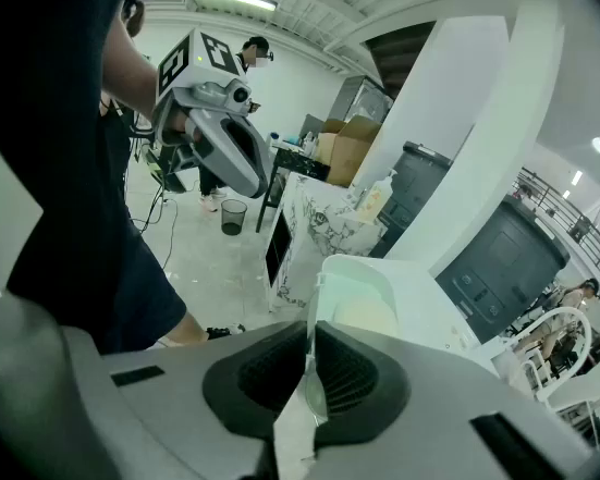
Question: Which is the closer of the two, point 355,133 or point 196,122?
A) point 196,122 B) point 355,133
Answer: A

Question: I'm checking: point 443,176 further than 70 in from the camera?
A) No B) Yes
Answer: A

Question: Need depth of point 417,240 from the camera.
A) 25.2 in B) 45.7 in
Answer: A

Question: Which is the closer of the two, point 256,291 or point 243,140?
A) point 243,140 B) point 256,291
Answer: A

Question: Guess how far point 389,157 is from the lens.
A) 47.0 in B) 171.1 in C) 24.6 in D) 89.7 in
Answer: A

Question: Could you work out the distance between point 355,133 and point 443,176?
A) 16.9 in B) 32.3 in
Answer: B

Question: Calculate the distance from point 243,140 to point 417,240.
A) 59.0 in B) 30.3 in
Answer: B

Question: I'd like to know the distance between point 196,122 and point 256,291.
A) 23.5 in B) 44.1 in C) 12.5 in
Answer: B

